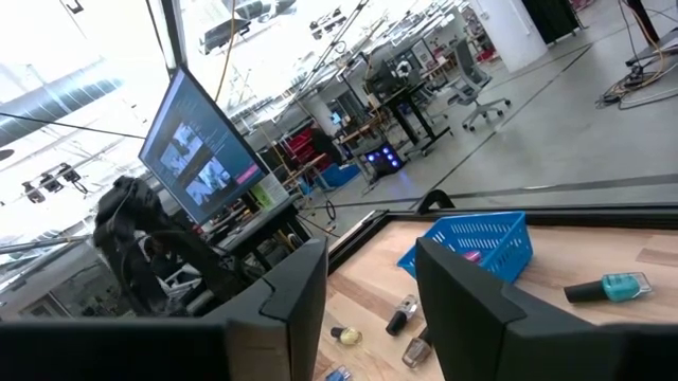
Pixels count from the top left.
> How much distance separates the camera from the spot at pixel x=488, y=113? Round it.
about 413 cm
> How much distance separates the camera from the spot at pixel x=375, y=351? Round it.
about 45 cm
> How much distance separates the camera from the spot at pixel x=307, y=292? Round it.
about 7 cm
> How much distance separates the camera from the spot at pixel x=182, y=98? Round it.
about 110 cm
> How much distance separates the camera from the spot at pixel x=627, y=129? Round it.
about 218 cm
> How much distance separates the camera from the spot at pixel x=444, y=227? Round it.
about 53 cm
